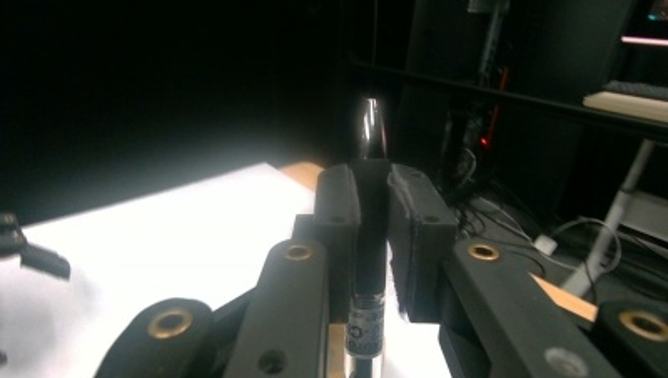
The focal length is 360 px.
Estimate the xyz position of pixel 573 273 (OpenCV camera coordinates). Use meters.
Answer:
(1.016, 0.358, 1.514)

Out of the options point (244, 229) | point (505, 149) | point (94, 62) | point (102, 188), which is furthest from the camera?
point (505, 149)

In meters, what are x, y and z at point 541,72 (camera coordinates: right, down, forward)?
(0.904, -0.504, 1.547)

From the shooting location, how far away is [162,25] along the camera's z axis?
786mm

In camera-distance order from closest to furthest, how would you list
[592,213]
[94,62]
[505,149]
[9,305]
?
[9,305] < [94,62] < [592,213] < [505,149]

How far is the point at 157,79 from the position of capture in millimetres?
806

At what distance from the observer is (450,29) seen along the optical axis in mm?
1347

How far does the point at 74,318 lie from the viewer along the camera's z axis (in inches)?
13.63

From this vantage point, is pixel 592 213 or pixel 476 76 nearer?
pixel 592 213

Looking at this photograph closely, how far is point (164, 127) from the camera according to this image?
84.4 cm

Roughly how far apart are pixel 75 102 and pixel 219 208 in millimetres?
434

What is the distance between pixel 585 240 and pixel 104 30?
1.89 m

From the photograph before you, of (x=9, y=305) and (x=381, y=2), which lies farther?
(x=381, y=2)

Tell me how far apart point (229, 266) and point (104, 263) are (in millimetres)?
143

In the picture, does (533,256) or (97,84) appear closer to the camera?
(97,84)

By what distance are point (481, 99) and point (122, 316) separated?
1.02 meters

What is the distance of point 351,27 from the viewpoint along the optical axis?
124.2cm

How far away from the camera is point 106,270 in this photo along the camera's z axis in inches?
16.00

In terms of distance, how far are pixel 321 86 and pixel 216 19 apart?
1.413 ft

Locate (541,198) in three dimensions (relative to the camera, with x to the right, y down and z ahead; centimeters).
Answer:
(92.9, 4.1, 159.8)

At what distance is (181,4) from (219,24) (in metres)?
0.10

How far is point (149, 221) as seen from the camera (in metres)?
0.50

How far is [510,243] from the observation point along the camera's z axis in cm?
168.1
